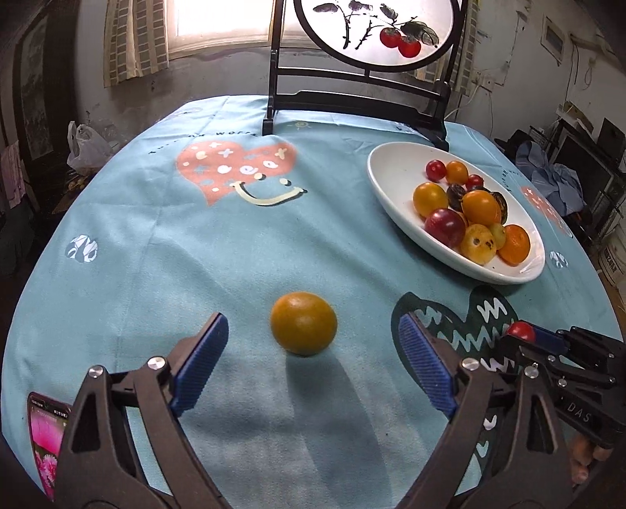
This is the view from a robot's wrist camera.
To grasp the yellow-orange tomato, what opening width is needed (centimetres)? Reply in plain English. The physical width of the yellow-orange tomato comes out to 3.8 cm.
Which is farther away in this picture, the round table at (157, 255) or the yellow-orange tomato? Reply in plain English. Of the two, the round table and the yellow-orange tomato, the farther is the round table.
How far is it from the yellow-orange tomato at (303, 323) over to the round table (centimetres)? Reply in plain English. The yellow-orange tomato and the round table are 14.0 cm apart.
